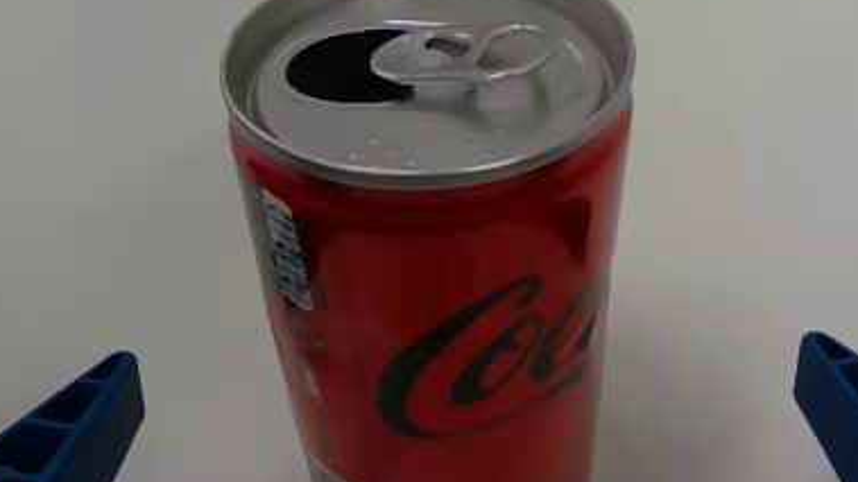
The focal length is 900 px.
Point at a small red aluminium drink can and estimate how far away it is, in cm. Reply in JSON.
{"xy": [433, 198], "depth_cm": 9.7}
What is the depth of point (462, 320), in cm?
10.8
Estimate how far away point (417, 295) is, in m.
0.10
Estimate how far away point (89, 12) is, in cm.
33.5
